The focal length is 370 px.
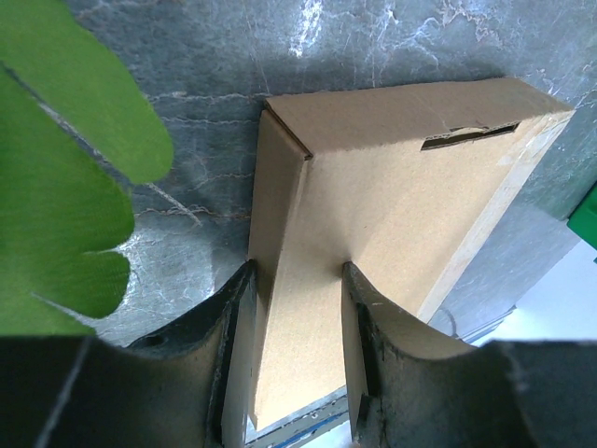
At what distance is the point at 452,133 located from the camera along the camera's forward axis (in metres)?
0.116

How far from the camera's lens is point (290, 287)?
13.3 cm

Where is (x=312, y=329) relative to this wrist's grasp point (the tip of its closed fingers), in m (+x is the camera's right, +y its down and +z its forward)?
(0.006, 0.028, 0.017)

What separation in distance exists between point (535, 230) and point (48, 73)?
0.443 meters

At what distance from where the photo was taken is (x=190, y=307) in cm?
15.8

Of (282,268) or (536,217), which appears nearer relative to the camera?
(282,268)

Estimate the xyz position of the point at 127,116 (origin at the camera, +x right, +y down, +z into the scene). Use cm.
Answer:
(-4.4, -2.7, 9.1)

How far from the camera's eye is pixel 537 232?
1.346ft

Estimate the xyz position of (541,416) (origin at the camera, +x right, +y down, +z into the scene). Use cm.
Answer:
(2.0, 1.6, 3.0)

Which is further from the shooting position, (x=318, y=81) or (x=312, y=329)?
(x=312, y=329)

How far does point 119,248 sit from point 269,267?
0.049 meters

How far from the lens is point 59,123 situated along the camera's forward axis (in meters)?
0.084

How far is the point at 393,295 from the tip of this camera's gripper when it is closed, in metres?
0.061

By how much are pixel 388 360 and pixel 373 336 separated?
13mm

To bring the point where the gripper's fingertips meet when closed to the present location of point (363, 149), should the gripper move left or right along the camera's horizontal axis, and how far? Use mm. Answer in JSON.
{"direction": "right", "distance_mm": 18}

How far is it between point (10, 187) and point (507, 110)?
0.514 feet

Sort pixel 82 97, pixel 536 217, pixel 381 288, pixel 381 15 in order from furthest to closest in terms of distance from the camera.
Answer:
pixel 536 217 → pixel 381 288 → pixel 381 15 → pixel 82 97

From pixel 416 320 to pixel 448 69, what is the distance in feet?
0.345

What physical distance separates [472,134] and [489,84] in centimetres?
4.3

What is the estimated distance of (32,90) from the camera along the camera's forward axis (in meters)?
0.077

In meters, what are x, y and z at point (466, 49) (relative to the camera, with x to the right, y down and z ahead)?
(0.064, -0.068, 0.142)

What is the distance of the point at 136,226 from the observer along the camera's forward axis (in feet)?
0.377

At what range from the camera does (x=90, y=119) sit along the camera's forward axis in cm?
8.7

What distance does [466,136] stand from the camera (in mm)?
124

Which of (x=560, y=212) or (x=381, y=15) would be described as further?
(x=560, y=212)

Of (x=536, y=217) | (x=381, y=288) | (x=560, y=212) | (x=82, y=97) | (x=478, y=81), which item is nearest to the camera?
(x=82, y=97)

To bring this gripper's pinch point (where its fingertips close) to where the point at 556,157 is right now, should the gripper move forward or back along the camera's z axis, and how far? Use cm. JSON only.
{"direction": "forward", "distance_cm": 12.8}
